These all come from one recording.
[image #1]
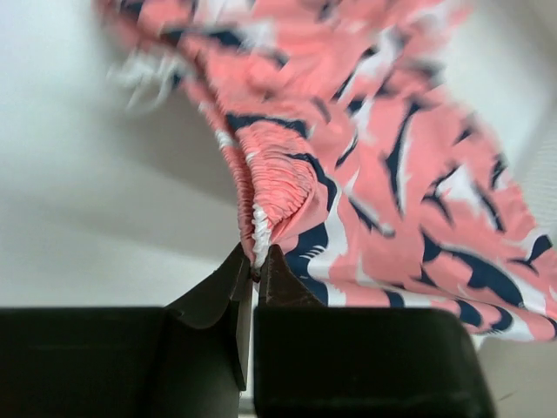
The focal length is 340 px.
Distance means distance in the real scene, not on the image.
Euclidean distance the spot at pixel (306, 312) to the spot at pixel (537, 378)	93.3 centimeters
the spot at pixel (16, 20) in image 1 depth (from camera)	27.2 centimeters
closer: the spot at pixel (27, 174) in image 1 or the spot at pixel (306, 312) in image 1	the spot at pixel (306, 312) in image 1
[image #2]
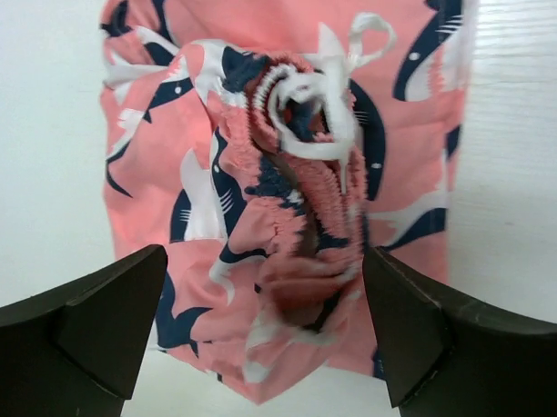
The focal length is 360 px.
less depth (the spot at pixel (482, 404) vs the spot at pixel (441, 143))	the spot at pixel (482, 404)
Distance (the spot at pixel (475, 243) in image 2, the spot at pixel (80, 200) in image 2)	34.9 centimeters
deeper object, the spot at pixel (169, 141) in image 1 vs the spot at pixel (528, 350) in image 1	the spot at pixel (528, 350) in image 1
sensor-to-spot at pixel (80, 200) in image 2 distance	35.0 centimeters
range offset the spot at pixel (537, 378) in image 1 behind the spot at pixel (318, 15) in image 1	37.1 centimeters
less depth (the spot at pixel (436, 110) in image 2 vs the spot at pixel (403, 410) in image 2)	the spot at pixel (403, 410) in image 2
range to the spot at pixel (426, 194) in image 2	24.0 centimeters
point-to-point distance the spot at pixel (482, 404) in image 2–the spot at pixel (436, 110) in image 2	19.4 centimeters
